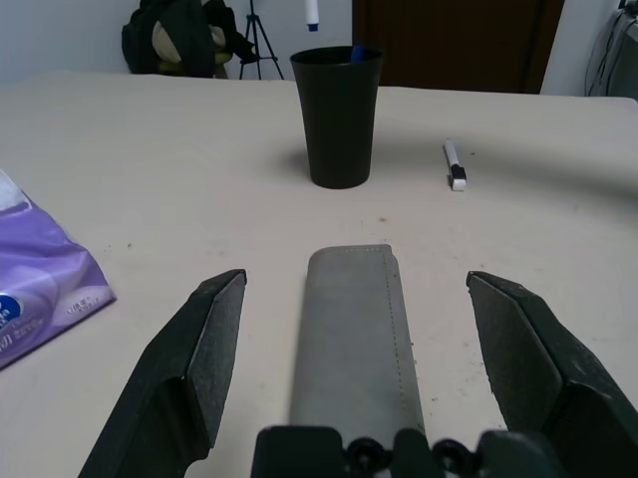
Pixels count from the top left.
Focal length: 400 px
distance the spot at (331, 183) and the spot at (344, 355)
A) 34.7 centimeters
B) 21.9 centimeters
B
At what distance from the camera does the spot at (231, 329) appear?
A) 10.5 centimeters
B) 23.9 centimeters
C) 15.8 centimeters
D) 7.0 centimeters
A
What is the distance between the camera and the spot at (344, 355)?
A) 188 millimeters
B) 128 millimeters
A
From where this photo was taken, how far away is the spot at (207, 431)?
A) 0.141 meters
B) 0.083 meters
B
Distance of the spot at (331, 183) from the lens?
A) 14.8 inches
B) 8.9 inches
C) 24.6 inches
A
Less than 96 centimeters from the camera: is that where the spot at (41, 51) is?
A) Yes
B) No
B
